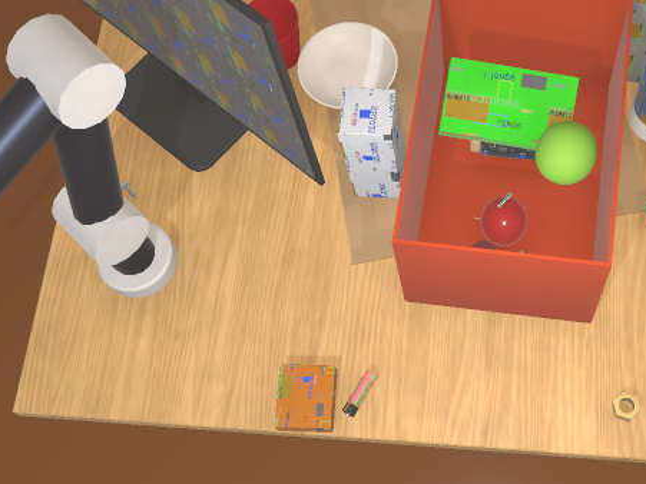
depth to the monitor located at x=155, y=17: 4.2 ft
depth to the box located at x=371, y=141: 4.1 ft
depth to the battery located at x=360, y=393: 4.2 ft
